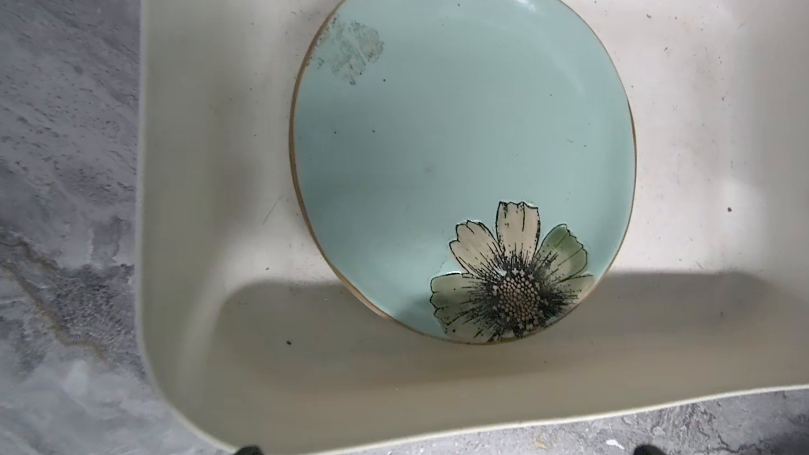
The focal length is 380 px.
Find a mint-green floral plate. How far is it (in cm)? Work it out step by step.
Pixel: (461, 126)
Endpoints: (290, 151), (634, 151)
Span in the image = 634 − 290 = 344 px
Actual span ≈ 20.1 cm
Depth = focal length × actual span ÷ span in the image = 380 × 20.1 ÷ 344 = 22.2 cm
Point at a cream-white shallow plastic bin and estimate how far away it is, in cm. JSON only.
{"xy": [741, 297], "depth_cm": 26.7}
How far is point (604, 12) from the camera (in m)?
0.24
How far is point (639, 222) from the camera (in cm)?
24.9
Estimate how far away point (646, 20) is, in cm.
25.4
